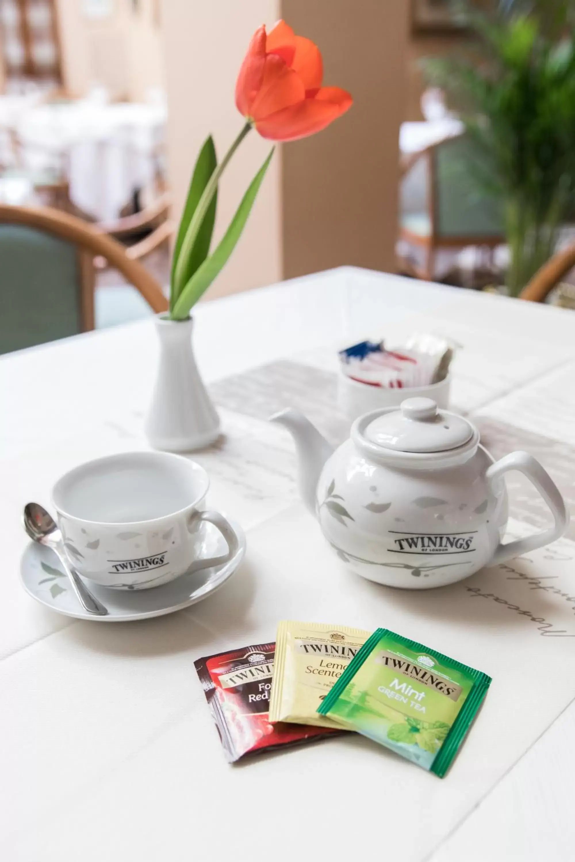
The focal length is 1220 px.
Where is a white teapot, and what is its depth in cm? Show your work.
Position in the image: (414, 494)
Opposite edges: (272, 419), (564, 530)
Size in the image = √((564 − 272)² + (530 − 419)²) = 312 px
Actual size ≈ 19.5 cm
Distance from the camera = focal length × actual size / size in the image = 1220 × 19.5 / 312 = 76.2 cm
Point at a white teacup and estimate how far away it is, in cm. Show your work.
Position in the image: (136, 519)
Opposite edges: (57, 512), (231, 527)
Size in the image = √((231 − 57)² + (527 − 512)²) = 175 px
Actual size ≈ 11.2 cm
Distance from the camera = focal length × actual size / size in the image = 1220 × 11.2 / 175 = 78.1 cm
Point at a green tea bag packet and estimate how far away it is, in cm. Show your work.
Position in the image: (407, 699)
Opposite edges: (339, 677), (472, 720)
Size in the image = √((472 − 339)² + (720 − 677)²) = 140 px
Actual size ≈ 7.8 cm
Distance from the camera = focal length × actual size / size in the image = 1220 × 7.8 / 140 = 68.0 cm
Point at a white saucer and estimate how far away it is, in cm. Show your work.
Position in the image: (127, 600)
Opposite edges: (27, 591), (232, 574)
Size in the image = √((232 − 27)² + (591 − 574)²) = 206 px
Actual size ≈ 13.2 cm
Distance from the camera = focal length × actual size / size in the image = 1220 × 13.2 / 206 = 78.2 cm
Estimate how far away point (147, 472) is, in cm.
83.8
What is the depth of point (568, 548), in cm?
84.2
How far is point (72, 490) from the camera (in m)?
0.81
